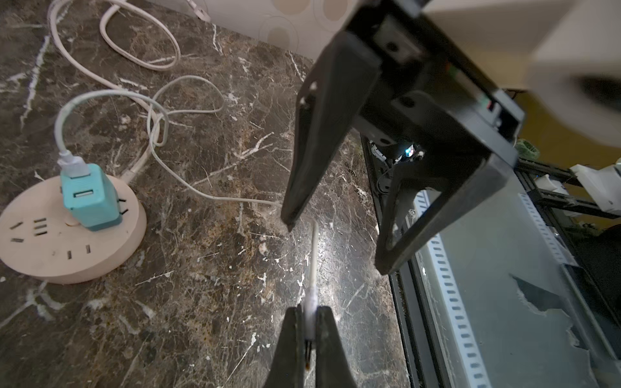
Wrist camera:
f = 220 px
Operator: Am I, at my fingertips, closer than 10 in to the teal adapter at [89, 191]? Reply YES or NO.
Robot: YES.
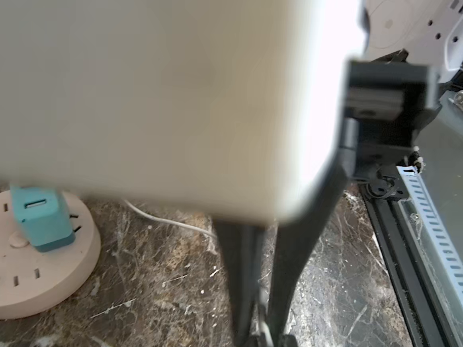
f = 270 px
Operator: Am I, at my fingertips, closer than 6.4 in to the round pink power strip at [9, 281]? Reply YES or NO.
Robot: NO.
